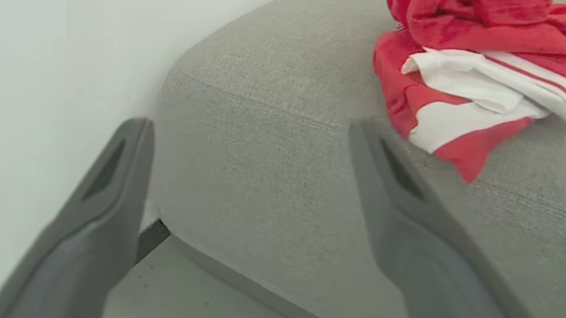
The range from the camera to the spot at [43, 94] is 47.0 cm.
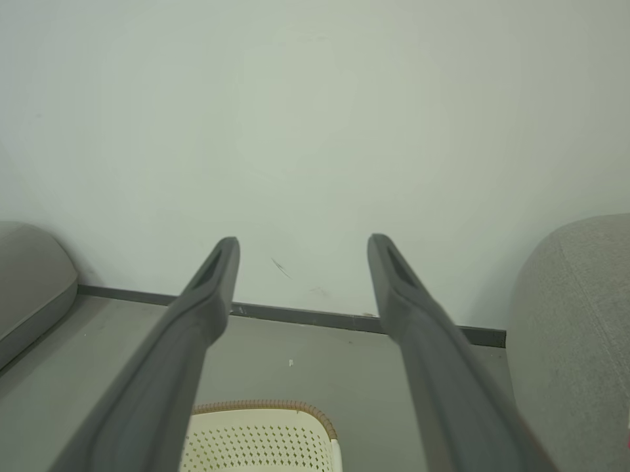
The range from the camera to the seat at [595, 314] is 30.5 cm.
